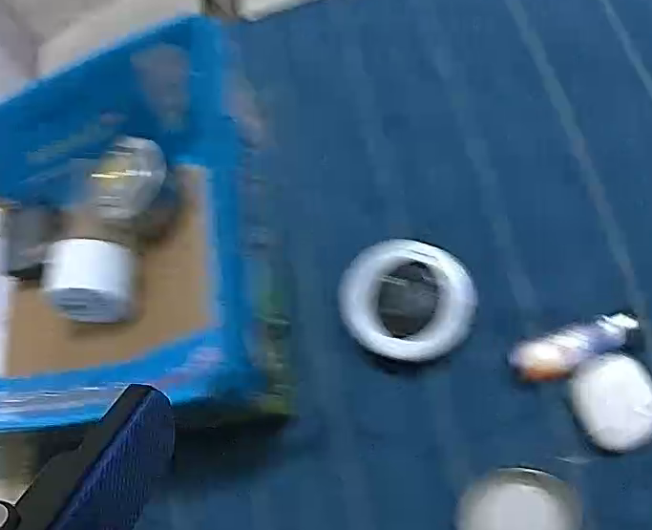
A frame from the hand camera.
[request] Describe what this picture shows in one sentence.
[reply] A blurry view from above shows a blue open box with items inside, next to a white ring and a few small objects on a blue striped cloth.
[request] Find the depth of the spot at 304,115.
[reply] 45.2 cm
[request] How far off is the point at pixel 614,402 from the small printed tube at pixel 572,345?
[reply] 4.5 cm
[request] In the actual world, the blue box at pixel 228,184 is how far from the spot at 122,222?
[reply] 14.2 cm
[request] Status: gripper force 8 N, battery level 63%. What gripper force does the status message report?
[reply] The gripper force is 8 N.
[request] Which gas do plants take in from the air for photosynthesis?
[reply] Plants take in carbon dioxide for photosynthesis.
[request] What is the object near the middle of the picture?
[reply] A white ring
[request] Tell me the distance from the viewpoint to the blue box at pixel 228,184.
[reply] 32.6 cm
